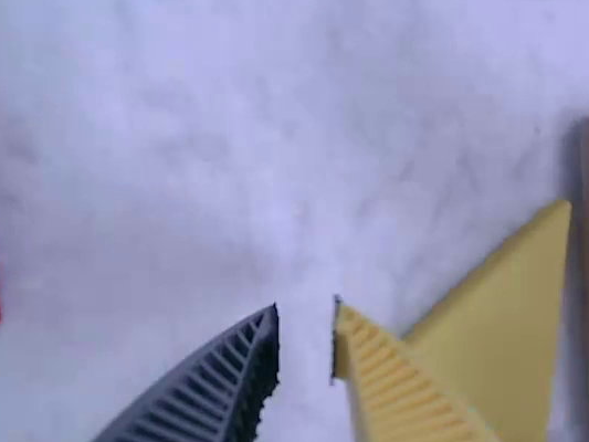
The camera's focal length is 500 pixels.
(1) Measure the straight-line distance from the yellow triangle located at [507, 334] to pixel [390, 193]. Roughly is fine. Say it as you would aloud.
Solution: five centimetres
(2) Measure the straight-line distance from pixel [313, 238] to pixel [100, 280]. Roughly is fine. Say it as you would aloud.
Solution: six centimetres
(3) Measure the straight-line distance from pixel [501, 326] to pixel [569, 172]. Roughly is fine. Say it as you would aloud.
Solution: five centimetres
(4) Measure the straight-line distance from pixel [585, 284] to pixel [515, 138]. Roughly is fine. Say it as you would aloud.
Solution: five centimetres
(5) Tell me the distance from the viewpoint to the yellow triangle located at [507, 334]. Roughly is fine. Say it as you would aloud.
Solution: fourteen centimetres
(6) What's the camera depth reading for pixel [100, 280]? Roughly is fine. Say it as you would aloud.
Solution: fifteen centimetres
(7) Can you tell how far pixel [569, 172] is from the camera? Roughly is fine. Say it as you would aloud.
Solution: fourteen centimetres
